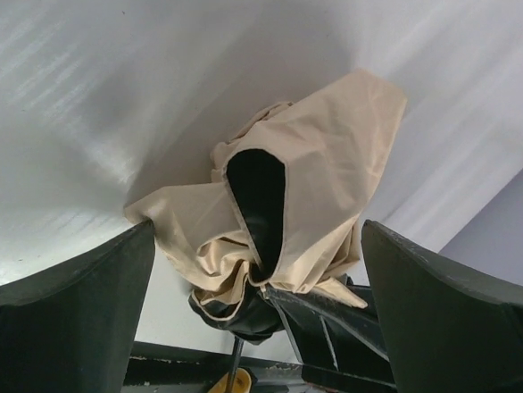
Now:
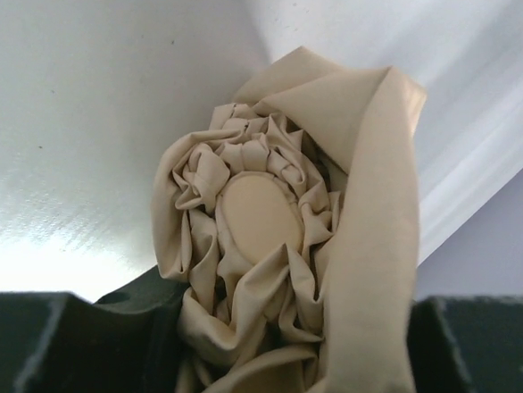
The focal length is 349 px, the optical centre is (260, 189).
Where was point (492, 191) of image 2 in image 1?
[449, 239]
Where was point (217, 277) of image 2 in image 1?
on the gripper
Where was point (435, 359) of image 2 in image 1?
on the gripper
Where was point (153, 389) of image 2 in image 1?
on the gripper
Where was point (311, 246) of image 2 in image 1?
on the gripper
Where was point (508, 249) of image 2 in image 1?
hidden
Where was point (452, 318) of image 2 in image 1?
on the gripper
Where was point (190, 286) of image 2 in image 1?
on the gripper
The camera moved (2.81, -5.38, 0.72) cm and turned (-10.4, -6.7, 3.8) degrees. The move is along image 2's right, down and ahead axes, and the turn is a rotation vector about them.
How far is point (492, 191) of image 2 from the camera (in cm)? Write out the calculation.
Match in image 1: (449, 239)
Lens distortion: small
Without the rotation = (449, 239) rotated by (10.4, 6.7, -3.8) degrees = (505, 162)
Disparity in y = 162 - 191 = -29 px
Pixels from centre = 162 - 189 = -27 px
Depth = (focal length * move down - pixels from centre * move ahead) / disparity = (349 * (-5.38) - (-27) * 0.72) / (-29) = (-1877.62 - (-19.44)) / (-29) = -1858.18 / (-29) = 64.1 cm
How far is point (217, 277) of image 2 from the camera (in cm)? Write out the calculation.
Match in image 1: it moves with the camera, so can't triangulate
Depth ≈ 8.7 cm
